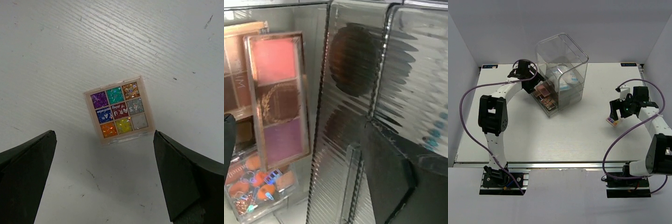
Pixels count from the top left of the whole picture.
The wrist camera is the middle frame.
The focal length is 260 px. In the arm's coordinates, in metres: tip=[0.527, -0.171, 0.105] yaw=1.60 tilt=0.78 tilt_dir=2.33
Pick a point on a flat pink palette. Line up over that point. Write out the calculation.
Flat pink palette: at (277, 99)
Spot straight below the gripper: (260, 94)
Gap right in the image ≈ 0.013 m
Gap up in the image ≈ -0.006 m
Image right, in the arm's axes = (cos(yaw), sin(yaw)) = (cos(1.60), sin(1.60)) = (-0.029, 1.000)
Image up, in the arm's axes = (-sin(yaw), cos(yaw)) = (-1.000, -0.029)
Move = gap right * image right + gap up * image up = 0.013 * (-0.029, 1.000) + (-0.006) * (-1.000, -0.029) = (0.006, 0.013) m
New position = tip + move = (0.527, -0.171) + (0.006, 0.013) = (0.533, -0.158) m
Distance to move = sqrt(0.006^2 + 0.013^2) = 0.014 m
Lined up before moving (within 0.02 m)? 0.014 < 0.02, so yes
